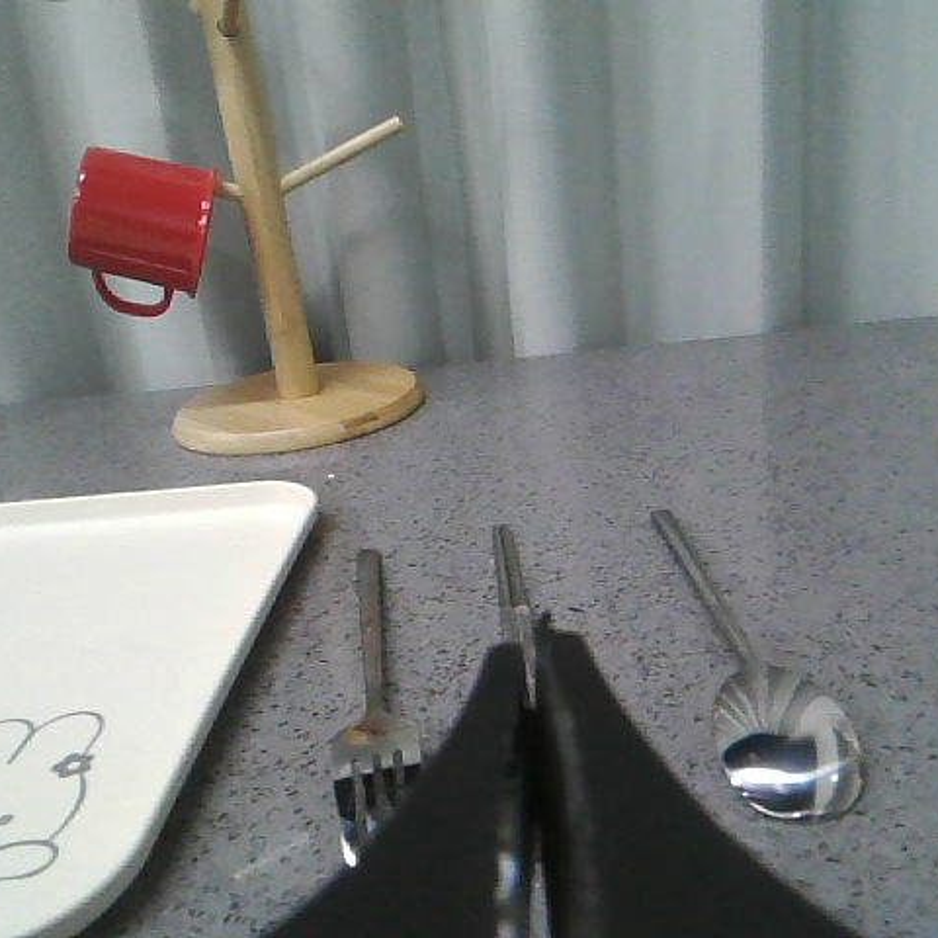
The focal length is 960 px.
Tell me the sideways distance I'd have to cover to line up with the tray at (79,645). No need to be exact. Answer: 6 in to the left
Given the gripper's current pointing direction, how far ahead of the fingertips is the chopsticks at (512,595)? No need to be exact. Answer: 8 in
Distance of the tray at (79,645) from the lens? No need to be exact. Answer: 14 in
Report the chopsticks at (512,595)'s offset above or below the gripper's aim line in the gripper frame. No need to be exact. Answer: 4 in down
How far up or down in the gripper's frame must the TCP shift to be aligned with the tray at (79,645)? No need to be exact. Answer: 5 in down
